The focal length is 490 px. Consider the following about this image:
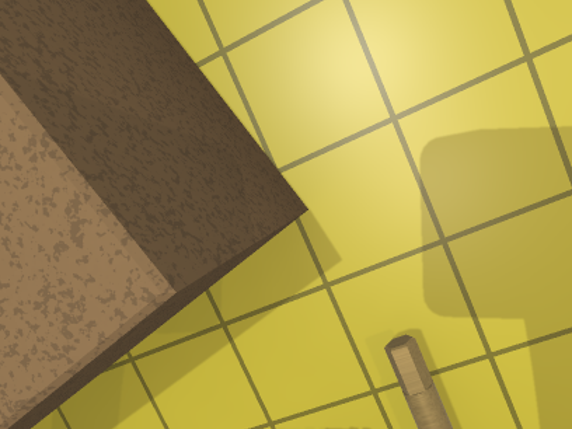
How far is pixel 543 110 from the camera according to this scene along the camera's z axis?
0.289 feet

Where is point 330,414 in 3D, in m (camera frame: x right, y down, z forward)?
(0.010, 0.045, 0.108)

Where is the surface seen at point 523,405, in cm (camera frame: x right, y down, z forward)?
(5.0, 4.0, 9.7)

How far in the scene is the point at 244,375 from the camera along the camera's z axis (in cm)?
11.3

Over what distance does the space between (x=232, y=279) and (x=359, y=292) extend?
29mm

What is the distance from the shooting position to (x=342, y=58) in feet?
0.316

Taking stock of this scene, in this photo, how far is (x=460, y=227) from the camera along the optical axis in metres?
0.095

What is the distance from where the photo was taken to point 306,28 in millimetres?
98

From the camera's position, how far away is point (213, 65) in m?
0.104

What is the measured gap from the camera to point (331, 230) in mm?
102

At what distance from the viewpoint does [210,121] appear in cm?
8.8

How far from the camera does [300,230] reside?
10.4 cm

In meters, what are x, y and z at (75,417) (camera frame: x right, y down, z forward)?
(-0.054, 0.052, 0.127)
